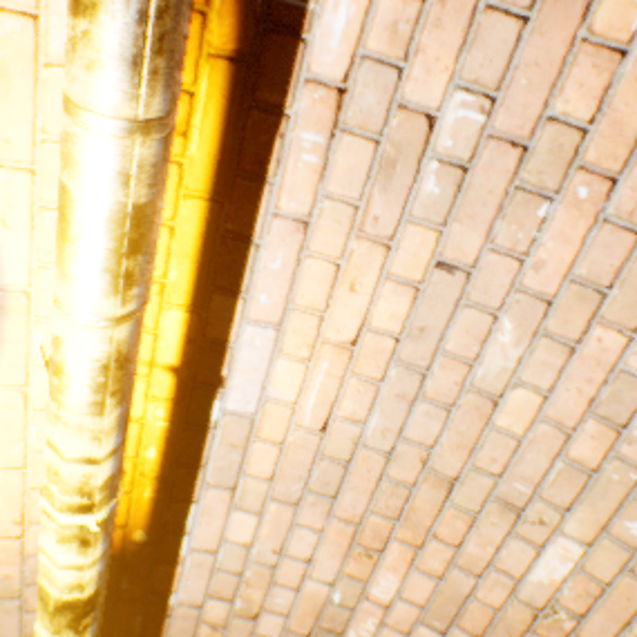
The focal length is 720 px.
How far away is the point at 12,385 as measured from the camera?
5.98 feet

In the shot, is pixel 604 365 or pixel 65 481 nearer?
pixel 65 481

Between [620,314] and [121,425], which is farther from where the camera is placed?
[620,314]

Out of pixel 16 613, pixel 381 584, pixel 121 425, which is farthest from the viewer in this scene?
pixel 16 613

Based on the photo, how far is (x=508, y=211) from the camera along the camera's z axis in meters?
1.43

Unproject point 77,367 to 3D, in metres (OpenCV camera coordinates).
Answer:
(-0.38, 0.07, 1.20)

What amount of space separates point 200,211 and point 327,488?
0.92 m

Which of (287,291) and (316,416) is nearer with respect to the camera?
(287,291)

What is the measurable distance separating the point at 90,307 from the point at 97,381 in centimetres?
16

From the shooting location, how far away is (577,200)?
1373 millimetres

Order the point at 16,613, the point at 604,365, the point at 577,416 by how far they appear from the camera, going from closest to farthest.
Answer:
the point at 604,365
the point at 577,416
the point at 16,613

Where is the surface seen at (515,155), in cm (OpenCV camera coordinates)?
(39, -33, 136)

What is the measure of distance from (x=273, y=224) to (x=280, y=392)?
1.64 ft

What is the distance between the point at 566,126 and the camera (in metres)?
1.30

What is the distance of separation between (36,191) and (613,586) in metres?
1.68

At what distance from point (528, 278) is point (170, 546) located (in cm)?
142

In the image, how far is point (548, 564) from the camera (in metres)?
1.94

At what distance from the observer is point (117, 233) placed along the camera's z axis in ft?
3.38

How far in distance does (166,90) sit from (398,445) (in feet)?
4.04

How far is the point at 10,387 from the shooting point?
1827 millimetres

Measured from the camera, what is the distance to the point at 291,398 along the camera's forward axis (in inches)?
73.7

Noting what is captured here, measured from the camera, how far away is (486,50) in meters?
1.25

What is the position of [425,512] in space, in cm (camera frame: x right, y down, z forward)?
(30, 52, 202)
